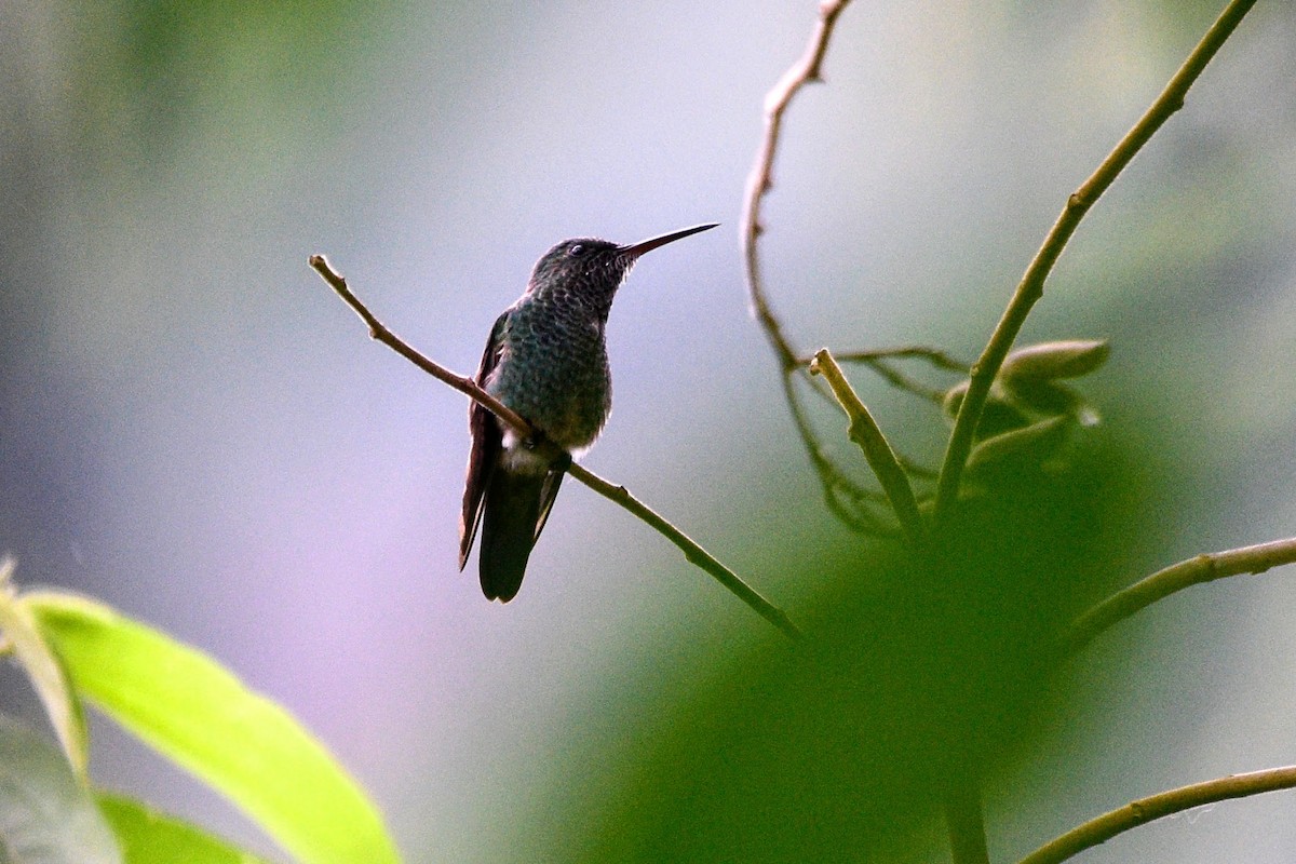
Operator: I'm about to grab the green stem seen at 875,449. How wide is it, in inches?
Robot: about 0.2 inches
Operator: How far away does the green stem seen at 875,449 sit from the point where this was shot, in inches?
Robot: about 13.7 inches
